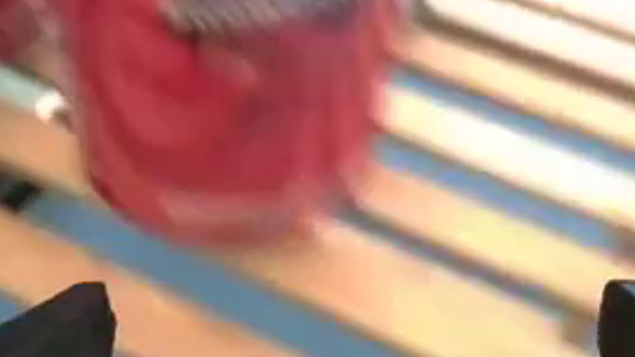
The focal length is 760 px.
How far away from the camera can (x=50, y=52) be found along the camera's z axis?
7.47 inches

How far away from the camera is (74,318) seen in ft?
0.30

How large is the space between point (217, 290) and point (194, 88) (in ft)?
0.83

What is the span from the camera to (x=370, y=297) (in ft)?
0.50

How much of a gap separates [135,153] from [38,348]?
2.32 inches

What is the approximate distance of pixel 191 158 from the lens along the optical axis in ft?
0.44

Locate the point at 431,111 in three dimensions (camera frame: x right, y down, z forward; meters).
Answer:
(0.029, -0.017, 0.197)

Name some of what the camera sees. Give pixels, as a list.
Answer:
- shelf (516, 205)

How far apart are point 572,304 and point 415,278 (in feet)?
0.11

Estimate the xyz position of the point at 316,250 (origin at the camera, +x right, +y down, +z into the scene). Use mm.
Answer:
(0, 15, 159)

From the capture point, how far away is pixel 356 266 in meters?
0.16

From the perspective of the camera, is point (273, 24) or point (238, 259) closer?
point (273, 24)

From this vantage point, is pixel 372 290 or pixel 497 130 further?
pixel 497 130

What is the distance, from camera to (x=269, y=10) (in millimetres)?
114

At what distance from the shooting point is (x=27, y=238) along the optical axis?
0.489ft

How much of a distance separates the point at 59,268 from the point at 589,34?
0.17m

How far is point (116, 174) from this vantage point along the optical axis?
0.469 feet

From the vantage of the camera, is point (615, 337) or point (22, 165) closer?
point (615, 337)
